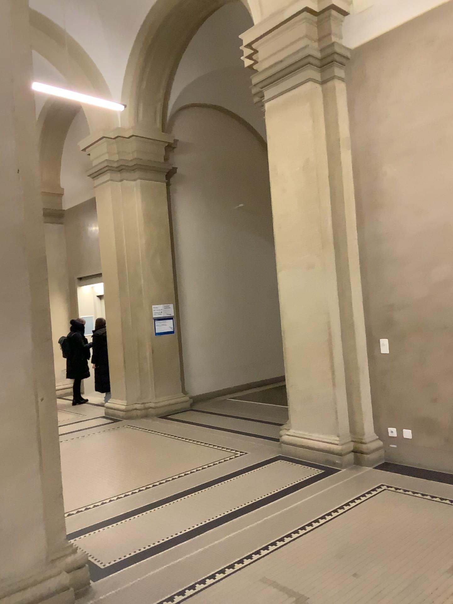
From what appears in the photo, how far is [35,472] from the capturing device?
291cm

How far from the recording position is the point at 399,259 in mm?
4871

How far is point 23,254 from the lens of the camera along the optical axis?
2943mm

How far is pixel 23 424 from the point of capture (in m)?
2.87

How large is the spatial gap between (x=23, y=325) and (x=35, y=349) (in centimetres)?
17

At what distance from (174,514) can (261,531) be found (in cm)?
79

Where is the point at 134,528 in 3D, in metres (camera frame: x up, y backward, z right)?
(-1.79, -3.84, -0.70)

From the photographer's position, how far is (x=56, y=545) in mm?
2998

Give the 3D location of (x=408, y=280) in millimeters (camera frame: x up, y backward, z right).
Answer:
(140, -4809, 1752)

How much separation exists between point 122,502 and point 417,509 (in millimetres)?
2430

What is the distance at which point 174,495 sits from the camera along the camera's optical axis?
447 cm

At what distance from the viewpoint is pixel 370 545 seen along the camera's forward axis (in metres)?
3.32

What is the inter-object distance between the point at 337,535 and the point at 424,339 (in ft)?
6.76

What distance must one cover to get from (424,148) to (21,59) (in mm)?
3491

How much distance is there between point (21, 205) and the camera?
116 inches

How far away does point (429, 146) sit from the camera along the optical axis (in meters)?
4.63

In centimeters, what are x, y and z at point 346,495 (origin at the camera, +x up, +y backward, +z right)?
(-166, -416, 101)
